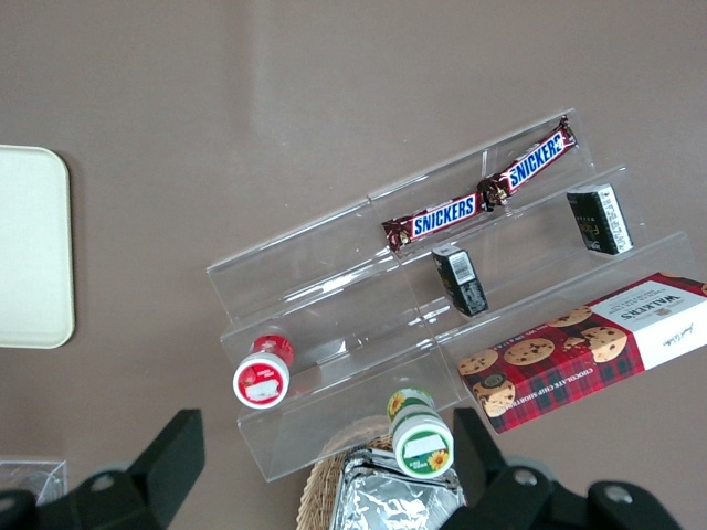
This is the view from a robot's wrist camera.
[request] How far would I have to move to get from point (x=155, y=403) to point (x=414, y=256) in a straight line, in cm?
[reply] 40.2 cm.
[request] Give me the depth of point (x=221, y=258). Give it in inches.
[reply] 22.7 in.
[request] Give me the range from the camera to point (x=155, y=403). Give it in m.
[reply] 0.597 m.
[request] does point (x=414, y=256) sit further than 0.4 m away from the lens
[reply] Yep.
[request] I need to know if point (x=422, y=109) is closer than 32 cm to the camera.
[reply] Nope.
